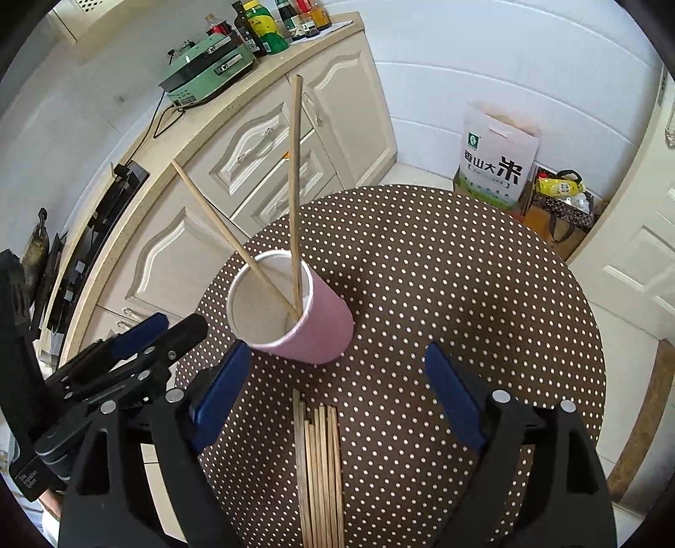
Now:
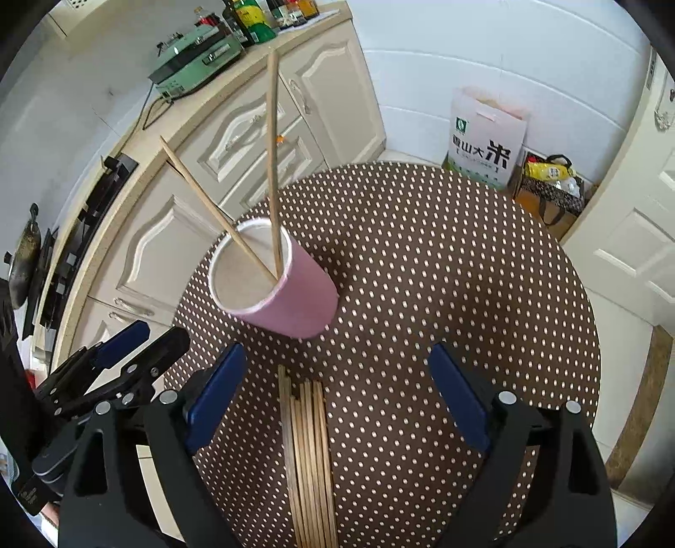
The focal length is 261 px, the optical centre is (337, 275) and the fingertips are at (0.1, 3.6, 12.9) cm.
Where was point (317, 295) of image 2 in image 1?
[333, 323]
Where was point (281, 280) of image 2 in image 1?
[302, 317]
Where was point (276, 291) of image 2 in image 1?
[297, 327]
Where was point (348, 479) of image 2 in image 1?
[358, 498]
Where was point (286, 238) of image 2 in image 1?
[306, 272]
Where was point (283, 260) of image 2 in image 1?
[303, 294]
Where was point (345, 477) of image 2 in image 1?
[356, 497]
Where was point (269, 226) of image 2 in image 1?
[288, 258]
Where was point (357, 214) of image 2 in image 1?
[373, 239]
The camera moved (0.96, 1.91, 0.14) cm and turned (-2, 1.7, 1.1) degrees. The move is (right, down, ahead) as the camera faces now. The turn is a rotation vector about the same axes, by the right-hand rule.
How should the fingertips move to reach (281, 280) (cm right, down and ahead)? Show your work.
In image 1: (302, 317)
Lens distortion: small
Without the rotation = (302, 317) rotated by (2, -1.7, -1.1) degrees = (295, 309)
Disparity in y = 309 - 280 = 29 px
Pixels from centre = 309 - 275 = 34 px
Depth = (focal length · move down - pixels from centre · move ahead) / disparity = (261 · 1.91 - 34 · 0.14) / 29 = (498.51 - 4.76) / 29 = 493.75 / 29 = 17.0 cm
Right of the camera = (x - centre x) · depth / focal length = (281 - 337) · 17.0 / 261 = -3.6 cm
Down from the camera = (y - centre y) · depth / focal length = (280 - 275) · 17.0 / 261 = 0.3 cm
From the fingertips = (right, down, depth) - fingertips = (-3.6, 0.3, 17.0) - (0.1, 3.6, 12.9) = (-3.7, -3.3, 4.1) cm
Between the fingers? no
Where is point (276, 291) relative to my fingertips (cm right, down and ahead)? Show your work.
In image 1: (297, 327)
Lens distortion: small
Without the rotation = (297, 327) rotated by (2, -1.7, -1.1) degrees = (290, 319)
Disparity in y = 319 - 291 = 28 px
Pixels from centre = 319 - 275 = 44 px
Depth = (focal length · move down - pixels from centre · move ahead) / disparity = (261 · 1.91 - 44 · 0.14) / 28 = (498.51 - 6.16) / 28 = 492.35 / 28 = 17.6 cm
Right of the camera = (x - centre x) · depth / focal length = (276 - 337) · 17.6 / 261 = -4.1 cm
Down from the camera = (y - centre y) · depth / focal length = (291 - 275) · 17.6 / 261 = 1.1 cm
From the fingertips = (right, down, depth) - fingertips = (-4.1, 1.1, 17.6) - (0.1, 3.6, 12.9) = (-4.2, -2.5, 4.7) cm
Between the fingers? no
